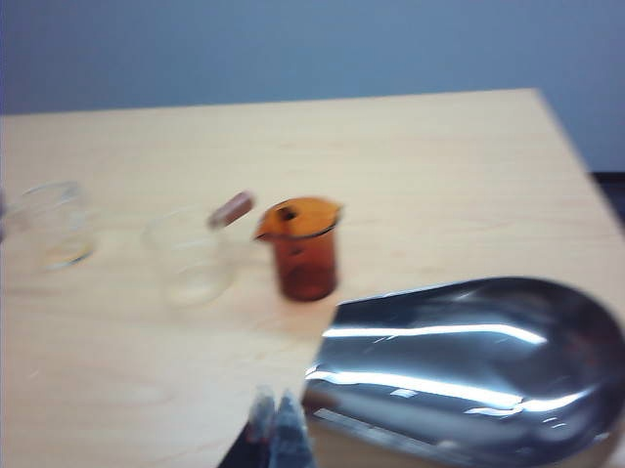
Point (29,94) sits 205.2 centimetres from the camera.
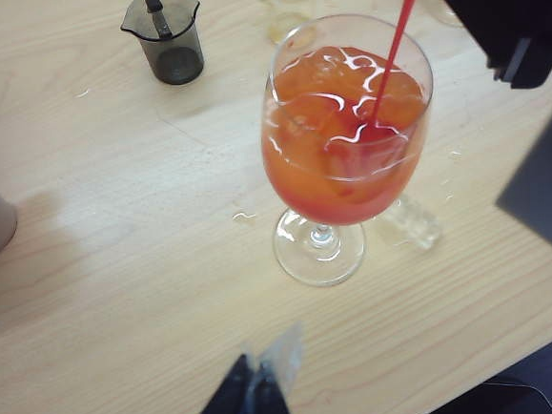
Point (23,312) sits 33.1 centimetres from the camera.
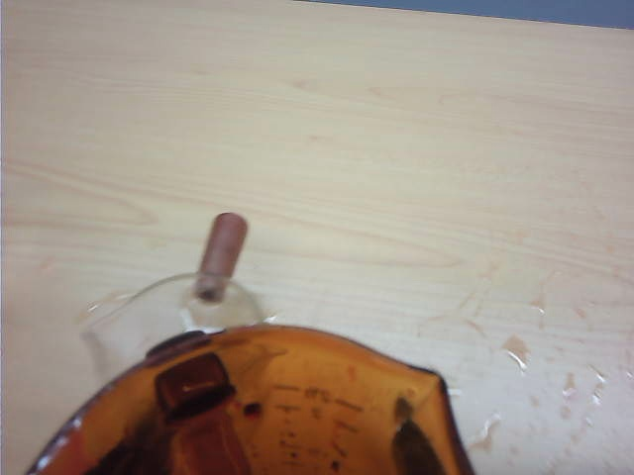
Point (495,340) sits 23.0 centimetres from the camera.
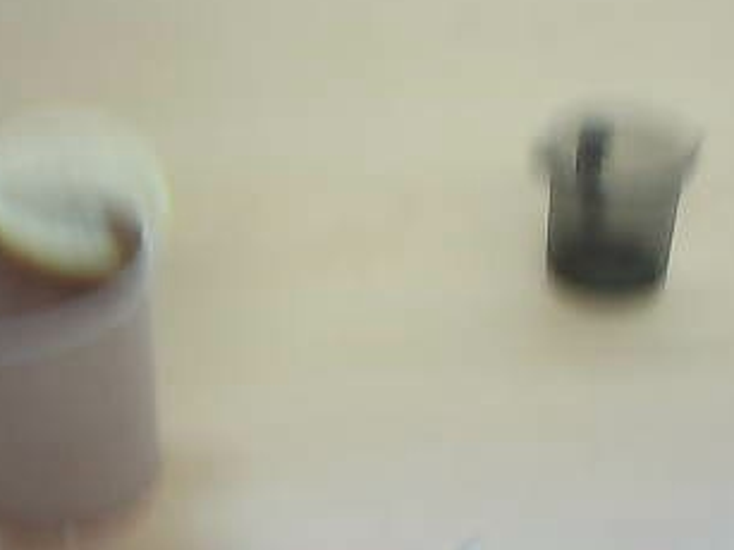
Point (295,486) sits 35.6 centimetres from the camera.
